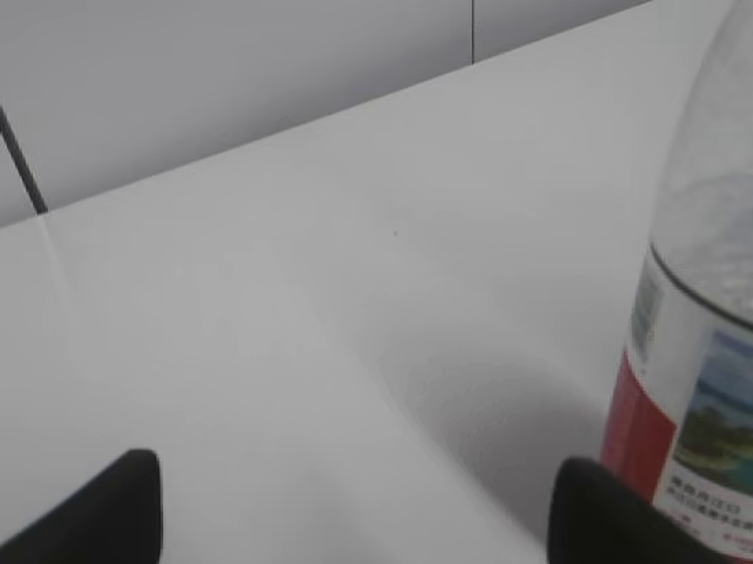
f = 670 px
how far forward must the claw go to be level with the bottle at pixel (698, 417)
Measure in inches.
The approach-axis offset between the TCP and the bottle at pixel (698, 417) is 1.2 in.

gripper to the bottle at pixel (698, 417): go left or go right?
Horizontally, the bottle at pixel (698, 417) is offset from the gripper to the right.

